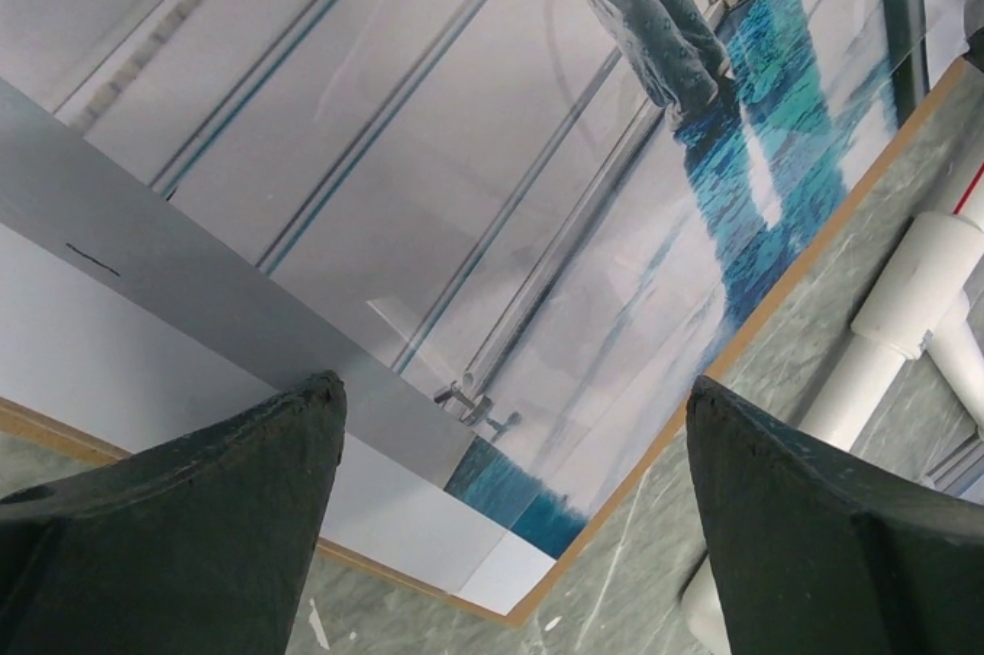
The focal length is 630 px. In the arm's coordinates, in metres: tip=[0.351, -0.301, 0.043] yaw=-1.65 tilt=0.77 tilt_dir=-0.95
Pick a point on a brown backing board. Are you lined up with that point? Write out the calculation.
Brown backing board: pixel (76, 445)
Where the gripper would land if it went straight down: (454, 341)
Gap right in the image ≈ -0.085 m
Gap up in the image ≈ 0.000 m
Image right, in the arm's axes = (cos(yaw), sin(yaw)) = (cos(-1.65), sin(-1.65)) = (-0.079, -0.997)
Image up, in the arm's axes = (-sin(yaw), cos(yaw)) = (0.997, -0.079)
Move = gap right × image right + gap up × image up = -0.085 × (-0.079, -0.997) + 0.000 × (0.997, -0.079) = (0.007, 0.085) m
Target = tip + move = (0.351, -0.301) + (0.007, 0.085) = (0.358, -0.216) m
Length of the move = √(0.007² + 0.085²) = 0.085 m
Lined up (within 0.02 m)? 0.085 ≥ 0.02, so no
